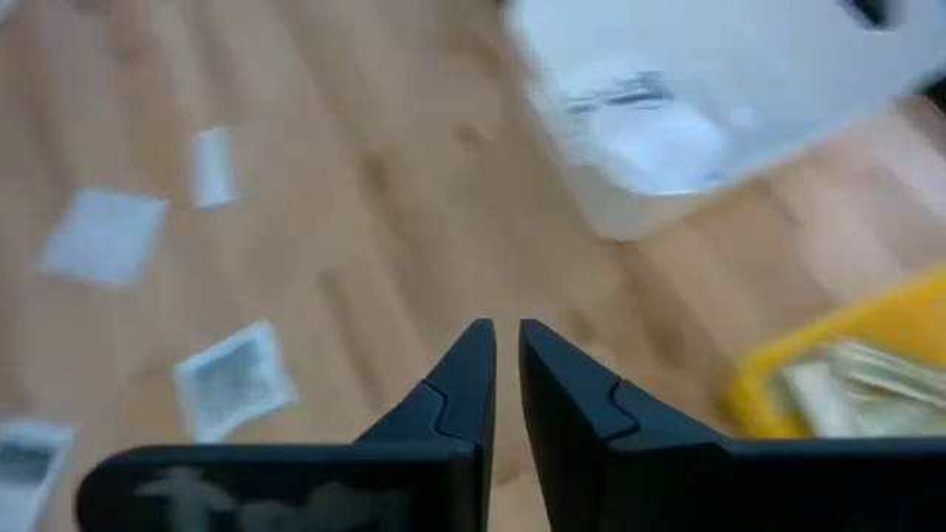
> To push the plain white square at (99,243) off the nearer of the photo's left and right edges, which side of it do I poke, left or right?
Right
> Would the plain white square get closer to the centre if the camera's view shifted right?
No
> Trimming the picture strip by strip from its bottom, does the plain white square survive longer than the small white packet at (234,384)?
Yes
